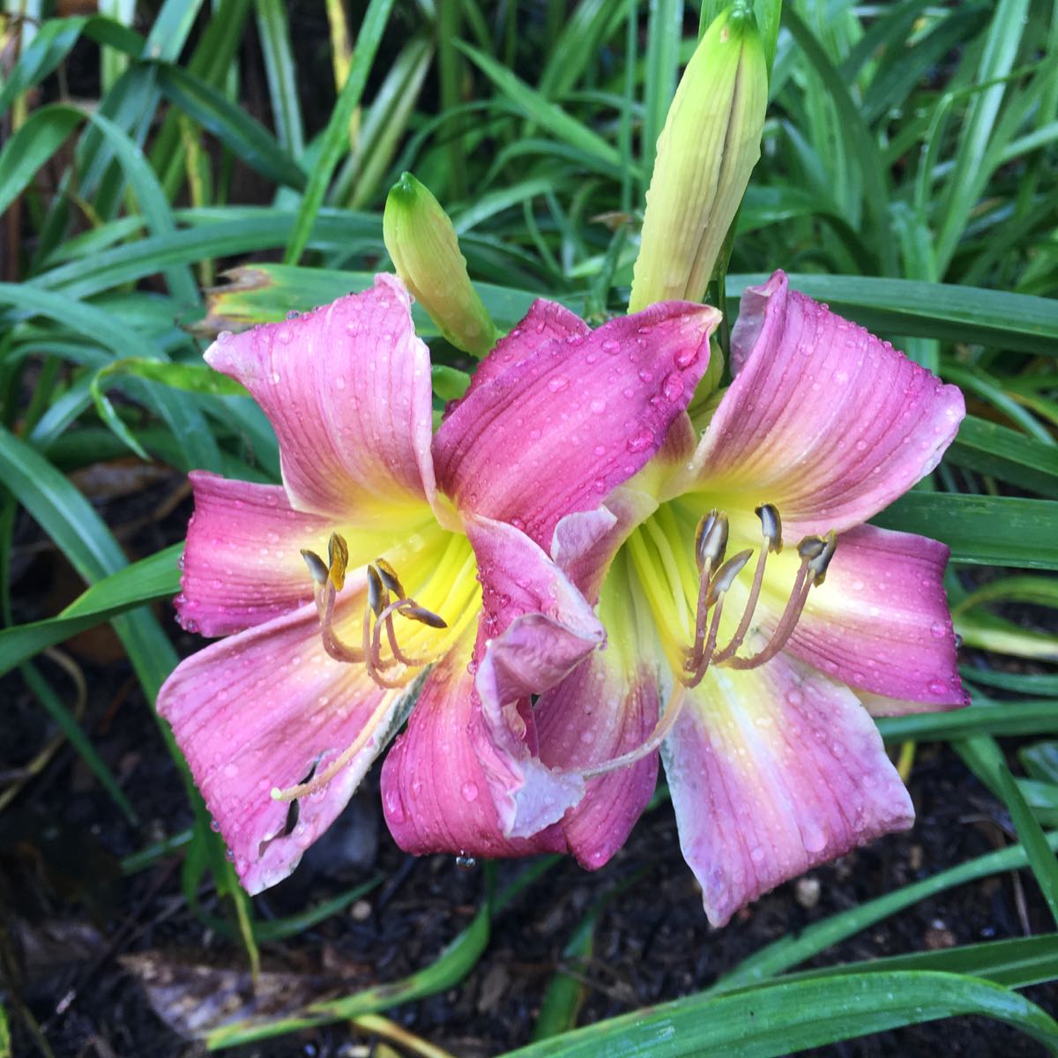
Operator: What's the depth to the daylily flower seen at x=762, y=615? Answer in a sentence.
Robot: The distance from the camera to the daylily flower seen at x=762, y=615 comes out to 28.8 cm.
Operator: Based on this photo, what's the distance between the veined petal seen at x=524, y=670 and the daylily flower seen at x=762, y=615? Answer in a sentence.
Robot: Taking depth into account, the veined petal seen at x=524, y=670 and the daylily flower seen at x=762, y=615 are 8.3 cm apart.
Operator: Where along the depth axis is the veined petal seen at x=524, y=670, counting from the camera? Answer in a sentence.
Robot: The distance between the lens and the veined petal seen at x=524, y=670 is 22.4 cm.
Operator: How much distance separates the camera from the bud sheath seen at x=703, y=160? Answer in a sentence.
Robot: From the viewpoint of this photo, the bud sheath seen at x=703, y=160 is 24.4 cm away.
